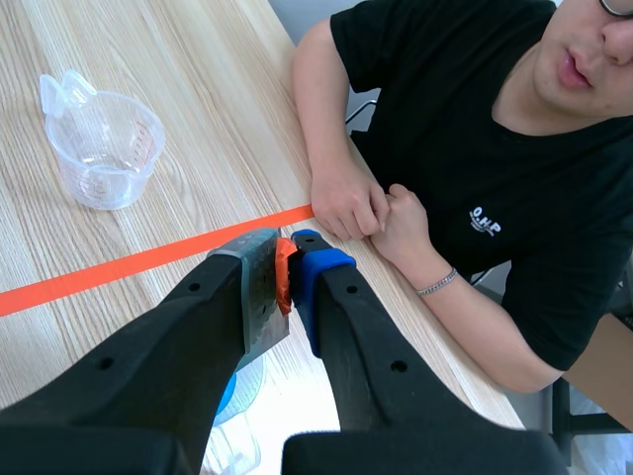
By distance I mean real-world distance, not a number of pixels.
**Question:** How far do you reckon the spot at (64, 26) is from the spot at (587, 24)?
**Answer:** Straight line: 0.576 meters.

**Question:** The spot at (175, 245) — depth?
**Answer:** Approximately 0.417 meters.

**Question:** From the camera's point of view, is the spot at (163, 270) more than 0.8 meters away? Answer yes or no.
**Answer:** no

**Question:** how far is the spot at (560, 200) from the spot at (163, 270) in real life
**Answer:** I get 0.501 meters.

**Question:** what depth is the spot at (560, 200) at
**Answer:** About 0.511 meters.

